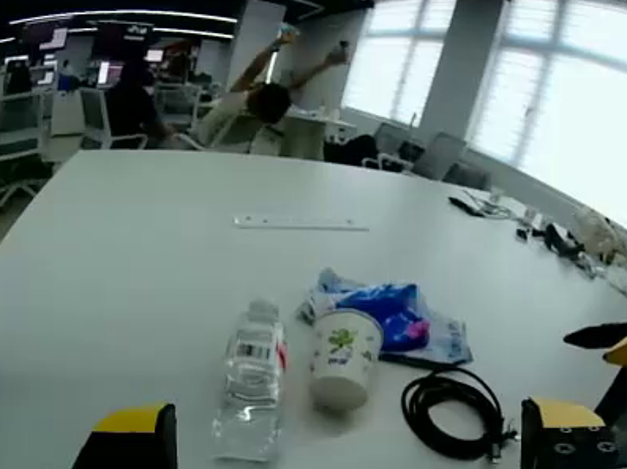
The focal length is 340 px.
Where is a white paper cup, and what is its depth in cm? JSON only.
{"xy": [349, 337], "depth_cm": 30.6}
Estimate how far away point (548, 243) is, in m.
1.109
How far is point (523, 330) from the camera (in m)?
0.515
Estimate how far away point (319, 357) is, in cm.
29.4
